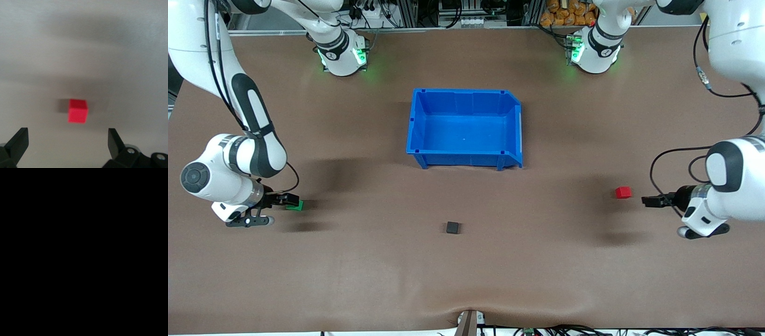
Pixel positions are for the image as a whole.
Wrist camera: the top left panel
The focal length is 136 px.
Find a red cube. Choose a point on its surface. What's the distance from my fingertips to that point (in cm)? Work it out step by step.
Where the fingertips would meet: pixel (68, 136), depth ≈ 16.4 cm
Red cube: pixel (77, 111), depth ≈ 25.7 cm
Ahead = object depth − fingertip depth = 25.7 − 16.4 = 9.3 cm
Right of the fingertips ≈ 1.2 cm
Down from the fingertips ≈ -1.4 cm
Distance = √(ahead² + right² + down²) = √(9.3² + 1.2² + (-1.4)²) = 9.5 cm
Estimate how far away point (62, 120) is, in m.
0.30
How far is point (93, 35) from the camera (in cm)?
22.8
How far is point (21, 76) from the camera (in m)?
0.25
